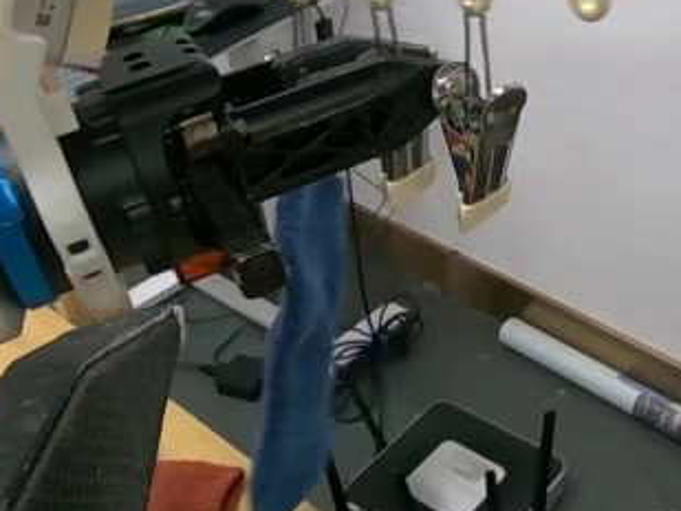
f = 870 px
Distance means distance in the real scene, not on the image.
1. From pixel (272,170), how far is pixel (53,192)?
5.6 cm.
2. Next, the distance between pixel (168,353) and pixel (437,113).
16.3 cm.
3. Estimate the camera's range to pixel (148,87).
22.5 cm.
